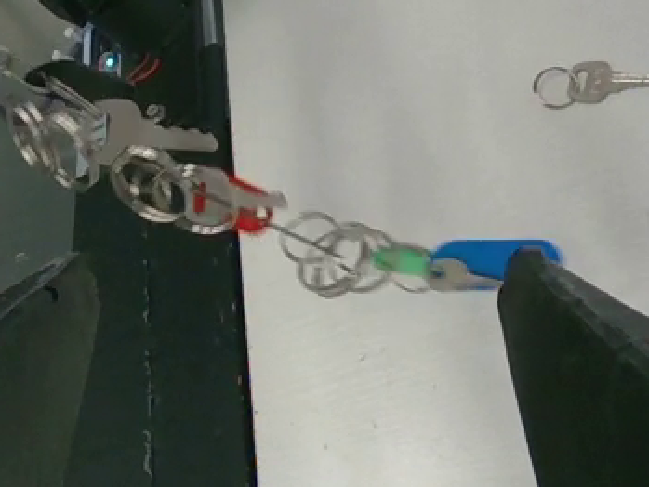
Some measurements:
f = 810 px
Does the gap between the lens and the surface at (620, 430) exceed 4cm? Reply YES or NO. YES
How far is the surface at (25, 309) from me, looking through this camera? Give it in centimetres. 11.1cm
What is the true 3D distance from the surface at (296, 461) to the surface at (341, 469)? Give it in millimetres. 26mm
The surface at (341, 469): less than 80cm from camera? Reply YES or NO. YES
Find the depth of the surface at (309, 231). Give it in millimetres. 472mm
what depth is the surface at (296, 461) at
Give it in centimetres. 42.4cm
